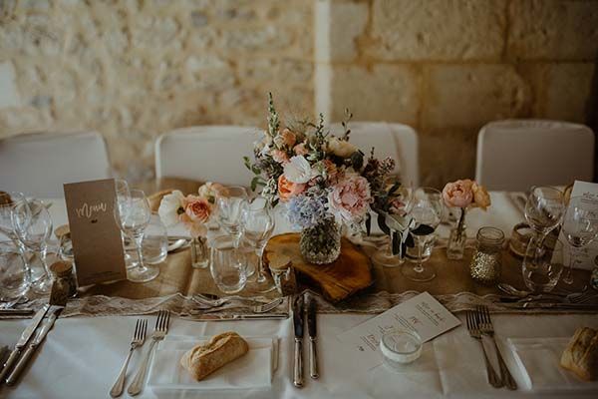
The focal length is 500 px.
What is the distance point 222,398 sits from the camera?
37.2 inches

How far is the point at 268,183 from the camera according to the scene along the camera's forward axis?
1.21 metres

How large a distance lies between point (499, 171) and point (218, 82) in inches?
60.7

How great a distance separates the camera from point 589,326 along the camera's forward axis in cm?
113

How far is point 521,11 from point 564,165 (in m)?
0.84

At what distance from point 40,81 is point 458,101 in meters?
2.24

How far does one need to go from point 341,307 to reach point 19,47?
2.40m

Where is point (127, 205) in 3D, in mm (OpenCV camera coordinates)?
(-451, 17, 1319)

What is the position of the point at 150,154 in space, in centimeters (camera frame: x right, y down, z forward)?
(-86, -26, 294)

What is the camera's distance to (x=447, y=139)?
2725 millimetres

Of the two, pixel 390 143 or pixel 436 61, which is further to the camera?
pixel 436 61

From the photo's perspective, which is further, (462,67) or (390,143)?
(462,67)

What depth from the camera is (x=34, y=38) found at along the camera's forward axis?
2643 millimetres

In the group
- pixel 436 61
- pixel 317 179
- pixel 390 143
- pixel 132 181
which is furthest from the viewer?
pixel 132 181

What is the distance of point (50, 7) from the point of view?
2590 mm

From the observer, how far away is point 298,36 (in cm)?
269

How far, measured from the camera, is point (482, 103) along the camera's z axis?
2609 millimetres

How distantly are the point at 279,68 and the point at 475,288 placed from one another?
6.07 ft

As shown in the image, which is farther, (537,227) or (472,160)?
(472,160)

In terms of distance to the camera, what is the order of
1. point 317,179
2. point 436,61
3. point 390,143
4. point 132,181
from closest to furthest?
point 317,179, point 390,143, point 436,61, point 132,181

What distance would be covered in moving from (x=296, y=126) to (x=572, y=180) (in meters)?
1.47

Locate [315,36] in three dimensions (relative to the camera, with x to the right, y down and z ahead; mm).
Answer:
(87, -866, 2672)

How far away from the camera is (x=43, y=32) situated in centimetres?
263
